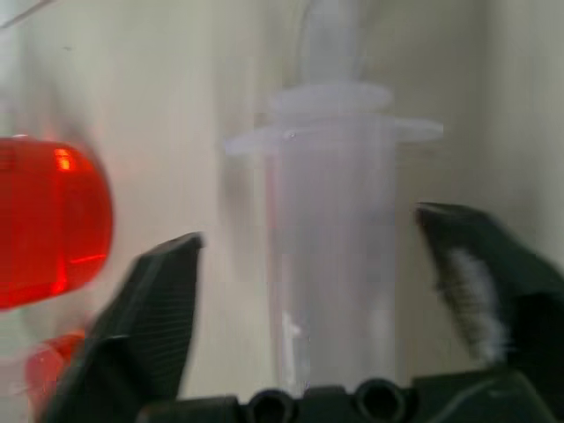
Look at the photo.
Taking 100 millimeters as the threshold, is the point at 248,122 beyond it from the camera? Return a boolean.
True
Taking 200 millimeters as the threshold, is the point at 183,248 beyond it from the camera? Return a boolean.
False
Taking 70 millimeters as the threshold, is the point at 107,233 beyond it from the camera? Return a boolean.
True
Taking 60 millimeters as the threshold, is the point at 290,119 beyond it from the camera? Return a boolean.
True
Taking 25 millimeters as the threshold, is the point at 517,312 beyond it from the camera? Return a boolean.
True
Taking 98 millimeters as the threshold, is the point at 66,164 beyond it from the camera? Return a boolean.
True
